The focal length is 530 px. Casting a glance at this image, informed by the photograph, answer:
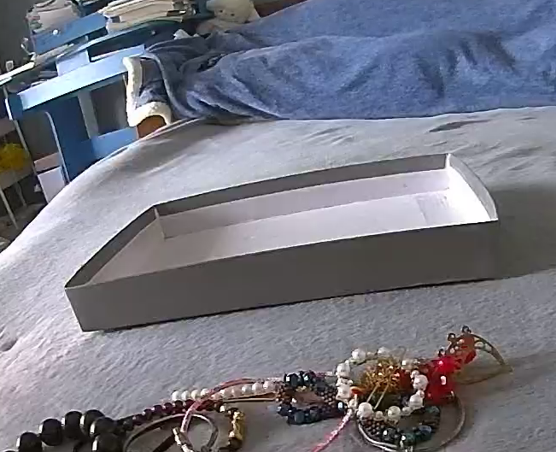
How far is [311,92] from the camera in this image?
114.9 centimetres

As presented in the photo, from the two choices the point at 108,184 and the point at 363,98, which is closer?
the point at 108,184

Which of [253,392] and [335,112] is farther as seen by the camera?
[335,112]

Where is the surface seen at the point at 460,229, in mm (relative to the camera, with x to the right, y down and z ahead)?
(103, 0, 289)

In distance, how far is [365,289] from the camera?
0.311 m

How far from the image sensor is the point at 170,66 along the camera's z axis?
1246mm

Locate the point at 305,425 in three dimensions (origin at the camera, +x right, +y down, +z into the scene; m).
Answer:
(0.011, 0.085, 0.213)

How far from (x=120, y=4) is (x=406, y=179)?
1.279 meters

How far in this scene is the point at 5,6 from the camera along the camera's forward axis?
2026 mm

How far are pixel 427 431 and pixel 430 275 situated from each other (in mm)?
131

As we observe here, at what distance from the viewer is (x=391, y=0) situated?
1258 millimetres

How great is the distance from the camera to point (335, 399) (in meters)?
0.215

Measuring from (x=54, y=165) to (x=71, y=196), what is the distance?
57.68 inches

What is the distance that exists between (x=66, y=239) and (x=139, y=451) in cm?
44.3

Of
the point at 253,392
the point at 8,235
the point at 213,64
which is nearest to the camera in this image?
the point at 253,392

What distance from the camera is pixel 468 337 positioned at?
8.47 inches

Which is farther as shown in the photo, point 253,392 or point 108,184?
point 108,184

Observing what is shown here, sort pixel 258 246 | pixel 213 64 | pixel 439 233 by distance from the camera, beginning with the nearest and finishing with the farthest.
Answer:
1. pixel 439 233
2. pixel 258 246
3. pixel 213 64

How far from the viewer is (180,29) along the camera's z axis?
5.060 feet

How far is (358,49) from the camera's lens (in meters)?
1.137

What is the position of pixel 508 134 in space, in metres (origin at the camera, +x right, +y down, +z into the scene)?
(0.307, -0.137, 0.668)

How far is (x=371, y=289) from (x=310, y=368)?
7.8 cm

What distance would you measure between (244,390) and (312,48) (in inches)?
42.53
